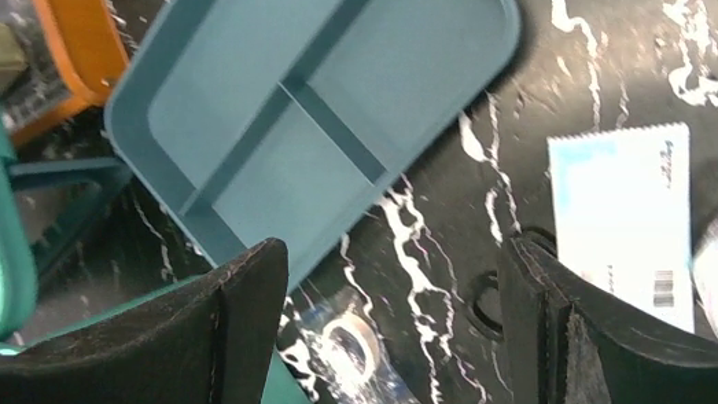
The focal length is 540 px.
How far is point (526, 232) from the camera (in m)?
0.27
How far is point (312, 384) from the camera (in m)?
0.33
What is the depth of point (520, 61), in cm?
25.4
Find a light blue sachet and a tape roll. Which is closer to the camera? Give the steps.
Light blue sachet: pixel (619, 219), depth ~ 24.5 cm
Tape roll: pixel (352, 355), depth ~ 30.0 cm
Depths: 24.5 < 30.0
Closer to the camera: light blue sachet
